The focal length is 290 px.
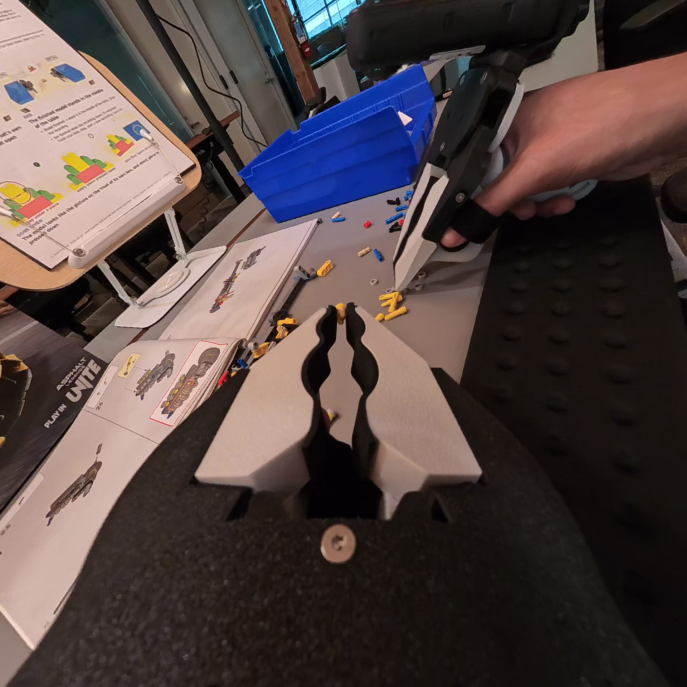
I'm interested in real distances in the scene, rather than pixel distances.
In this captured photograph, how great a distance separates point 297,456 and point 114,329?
634 millimetres

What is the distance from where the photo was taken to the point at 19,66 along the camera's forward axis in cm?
38.7

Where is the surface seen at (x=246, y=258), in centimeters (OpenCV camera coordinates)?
(-16.6, -14.4, 49.1)

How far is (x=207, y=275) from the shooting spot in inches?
20.85

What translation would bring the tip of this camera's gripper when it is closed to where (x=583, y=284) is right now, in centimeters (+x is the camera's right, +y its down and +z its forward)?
(14.9, -2.2, 2.7)

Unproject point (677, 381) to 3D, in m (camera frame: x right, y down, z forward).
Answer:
(0.150, 0.017, 0.129)

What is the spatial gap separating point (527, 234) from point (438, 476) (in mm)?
237

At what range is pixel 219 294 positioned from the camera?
0.439 meters

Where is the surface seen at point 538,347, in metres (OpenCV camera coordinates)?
(0.112, 0.003, 0.165)

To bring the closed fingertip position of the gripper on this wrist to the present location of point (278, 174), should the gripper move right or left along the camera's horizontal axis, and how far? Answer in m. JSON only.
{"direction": "left", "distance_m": 0.105}

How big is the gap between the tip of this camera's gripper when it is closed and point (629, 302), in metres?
0.160

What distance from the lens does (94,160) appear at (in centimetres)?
41.8

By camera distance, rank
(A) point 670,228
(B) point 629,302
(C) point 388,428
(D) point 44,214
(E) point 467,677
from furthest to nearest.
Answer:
(A) point 670,228
(D) point 44,214
(B) point 629,302
(C) point 388,428
(E) point 467,677

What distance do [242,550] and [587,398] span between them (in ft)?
0.533

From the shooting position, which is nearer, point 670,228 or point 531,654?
point 531,654

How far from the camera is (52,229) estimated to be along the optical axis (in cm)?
37.8

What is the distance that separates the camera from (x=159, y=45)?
3.447 m

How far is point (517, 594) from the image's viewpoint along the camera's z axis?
0.044 m

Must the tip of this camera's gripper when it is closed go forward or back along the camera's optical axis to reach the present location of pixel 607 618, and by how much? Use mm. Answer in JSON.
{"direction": "back", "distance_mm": 108}

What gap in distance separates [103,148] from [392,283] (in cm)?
48.5

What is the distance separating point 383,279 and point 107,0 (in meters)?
5.169

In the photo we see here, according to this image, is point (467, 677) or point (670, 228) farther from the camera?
point (670, 228)

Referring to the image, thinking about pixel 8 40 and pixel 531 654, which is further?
pixel 8 40

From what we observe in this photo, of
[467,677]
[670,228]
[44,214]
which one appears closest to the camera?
[467,677]

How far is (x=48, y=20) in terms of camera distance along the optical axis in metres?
2.887

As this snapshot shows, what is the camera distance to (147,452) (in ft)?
0.875

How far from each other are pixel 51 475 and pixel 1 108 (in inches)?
18.30
